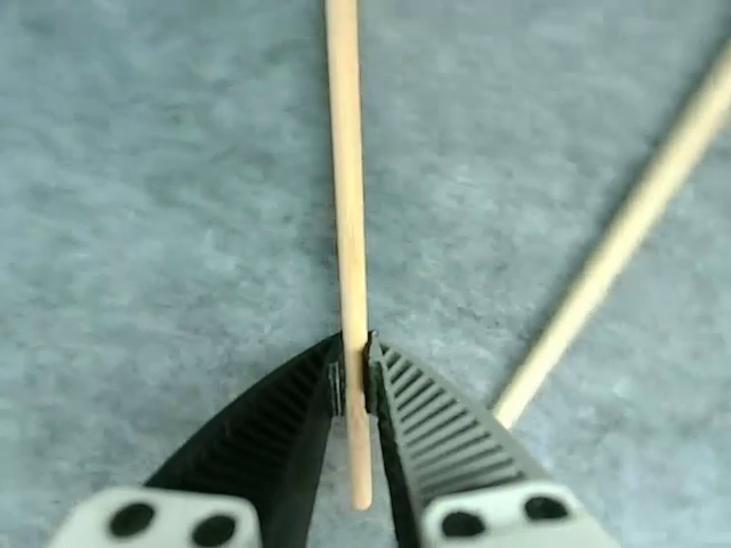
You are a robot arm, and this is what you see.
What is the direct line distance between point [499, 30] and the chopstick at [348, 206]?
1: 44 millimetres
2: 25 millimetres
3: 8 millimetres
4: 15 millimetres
1
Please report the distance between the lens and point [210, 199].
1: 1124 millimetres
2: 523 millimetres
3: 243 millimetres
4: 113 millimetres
4
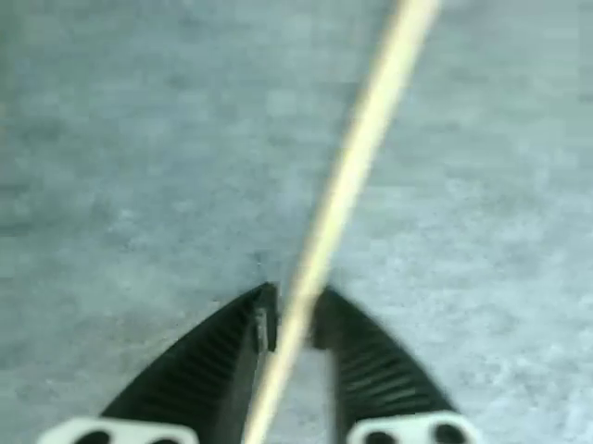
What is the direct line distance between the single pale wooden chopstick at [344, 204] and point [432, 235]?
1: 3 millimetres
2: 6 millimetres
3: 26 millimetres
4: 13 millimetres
3
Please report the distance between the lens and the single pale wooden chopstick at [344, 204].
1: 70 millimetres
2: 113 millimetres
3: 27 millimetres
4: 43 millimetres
2
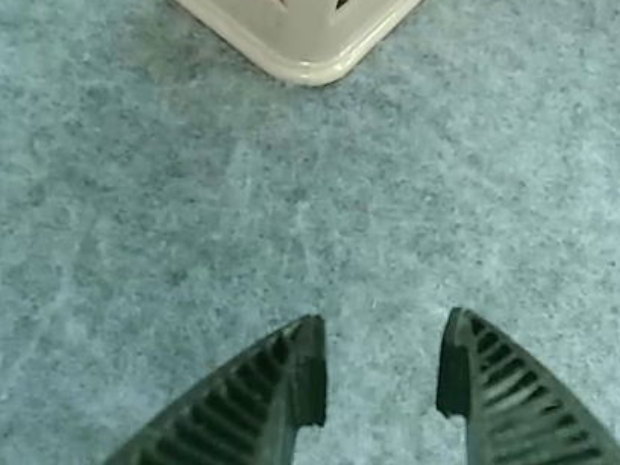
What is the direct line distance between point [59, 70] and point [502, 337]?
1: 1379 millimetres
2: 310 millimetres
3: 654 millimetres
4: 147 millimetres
4
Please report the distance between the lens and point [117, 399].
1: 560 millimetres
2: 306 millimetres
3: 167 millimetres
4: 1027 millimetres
3
